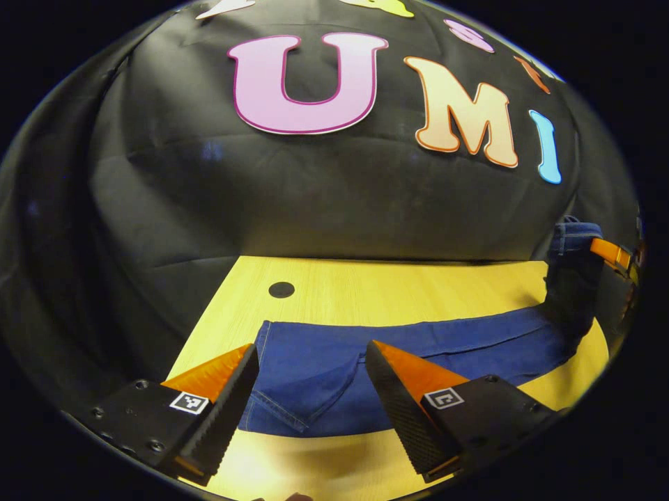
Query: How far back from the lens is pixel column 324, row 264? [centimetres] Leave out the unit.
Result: 51.8
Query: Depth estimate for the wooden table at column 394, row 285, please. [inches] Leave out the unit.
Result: 18.2
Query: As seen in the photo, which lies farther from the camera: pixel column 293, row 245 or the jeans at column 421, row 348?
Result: pixel column 293, row 245
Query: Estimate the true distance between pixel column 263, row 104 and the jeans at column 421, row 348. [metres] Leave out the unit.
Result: 0.541
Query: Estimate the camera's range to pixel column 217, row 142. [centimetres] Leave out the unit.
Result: 34.3
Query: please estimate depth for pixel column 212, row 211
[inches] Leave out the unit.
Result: 16.9
